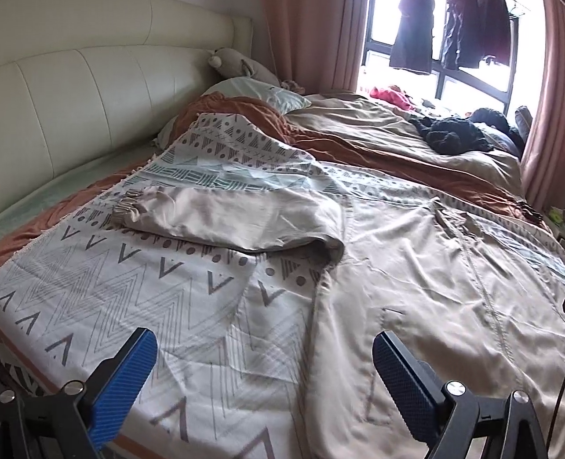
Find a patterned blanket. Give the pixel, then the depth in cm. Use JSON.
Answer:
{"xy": [141, 292], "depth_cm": 30.3}

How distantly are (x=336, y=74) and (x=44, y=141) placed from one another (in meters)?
1.427

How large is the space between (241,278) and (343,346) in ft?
0.504

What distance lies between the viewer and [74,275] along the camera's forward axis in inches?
11.66

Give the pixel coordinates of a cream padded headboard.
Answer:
(44,103)

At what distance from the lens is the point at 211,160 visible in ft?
2.381

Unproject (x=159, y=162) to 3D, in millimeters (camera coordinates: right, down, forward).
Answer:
(-335, -194, 683)

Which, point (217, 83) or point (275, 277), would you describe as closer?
point (275, 277)

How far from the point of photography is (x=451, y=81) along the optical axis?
5.751 ft

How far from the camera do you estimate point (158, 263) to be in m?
0.357

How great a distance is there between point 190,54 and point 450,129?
4.084ft

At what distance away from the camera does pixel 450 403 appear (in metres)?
0.060

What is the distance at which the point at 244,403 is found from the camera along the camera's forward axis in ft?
0.667

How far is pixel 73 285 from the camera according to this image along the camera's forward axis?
280mm

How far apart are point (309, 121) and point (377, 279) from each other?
834 millimetres

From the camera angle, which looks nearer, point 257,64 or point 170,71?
point 170,71

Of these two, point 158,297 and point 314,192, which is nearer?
point 158,297

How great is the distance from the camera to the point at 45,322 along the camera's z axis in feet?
0.716

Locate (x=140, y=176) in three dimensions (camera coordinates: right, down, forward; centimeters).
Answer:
(-35.5, -14.3, 61.2)
